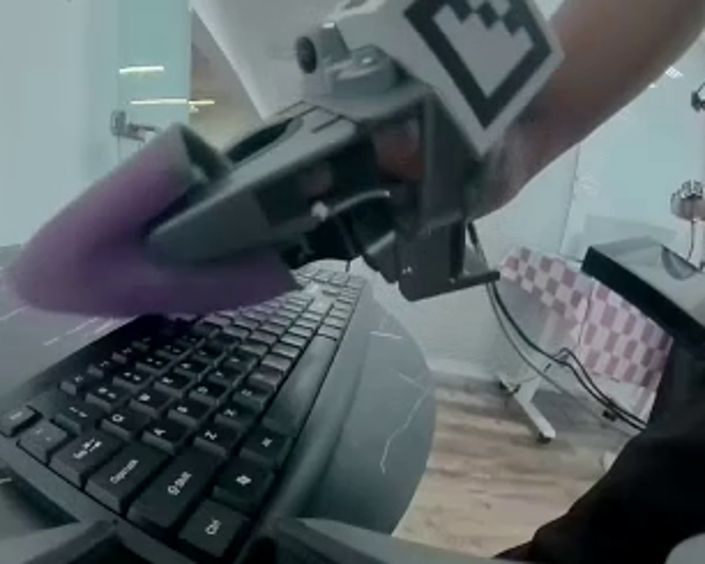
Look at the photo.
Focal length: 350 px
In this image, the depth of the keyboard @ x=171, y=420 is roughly 0.12 metres.
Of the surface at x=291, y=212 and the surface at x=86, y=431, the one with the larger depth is the surface at x=291, y=212.
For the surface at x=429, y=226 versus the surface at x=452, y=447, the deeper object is the surface at x=452, y=447.
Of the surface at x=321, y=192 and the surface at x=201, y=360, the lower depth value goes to the surface at x=321, y=192.
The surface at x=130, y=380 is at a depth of 0.14 metres.
